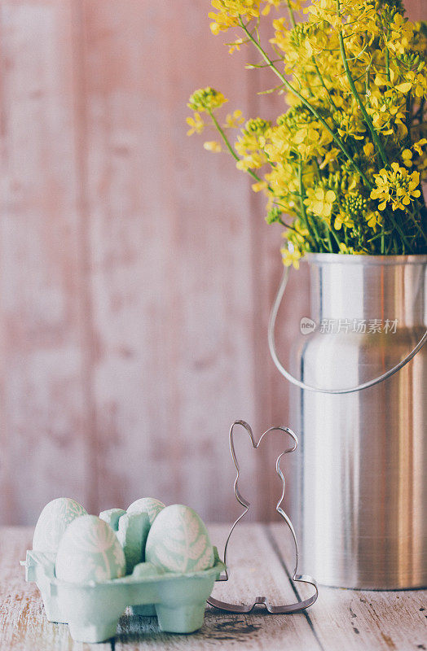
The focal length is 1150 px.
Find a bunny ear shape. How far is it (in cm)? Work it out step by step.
Pixel: (284, 517)
Edge pixels: (244, 421), (271, 613)
Size in pixels = √((271 − 244)² + (613 − 421)²) = 194 px
Real size ≈ 12.0 cm
Distance from the camera = focal length × real size ÷ size in pixels = 1150 × 12.0 ÷ 194 = 71.1 cm
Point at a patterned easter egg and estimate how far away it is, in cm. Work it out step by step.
Pixel: (90, 552)
Edge pixels: (59, 578), (113, 531)
Size in pixels = √((113 − 59)² + (578 − 531)²) = 72 px
Real size ≈ 4.0 cm
Distance from the camera = focal length × real size ÷ size in pixels = 1150 × 4.0 ÷ 72 = 63.9 cm
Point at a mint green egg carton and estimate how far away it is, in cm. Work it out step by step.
Pixel: (121, 593)
Edge pixels: (25, 578), (206, 598)
Size in pixels = √((206 − 25)² + (598 − 578)²) = 182 px
Real size ≈ 10.3 cm
Distance from the camera = focal length × real size ÷ size in pixels = 1150 × 10.3 ÷ 182 = 65.1 cm
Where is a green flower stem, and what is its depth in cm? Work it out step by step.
Pixel: (305, 104)
Edge pixels: (239, 16), (371, 189)
Size in pixels = √((371 − 239)² + (189 − 16)²) = 218 px
Real size ≈ 13.1 cm
Distance from the camera = focal length × real size ÷ size in pixels = 1150 × 13.1 ÷ 218 = 69.1 cm
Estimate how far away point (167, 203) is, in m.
0.940
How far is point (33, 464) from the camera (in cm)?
95.2
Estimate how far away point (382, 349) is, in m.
0.736
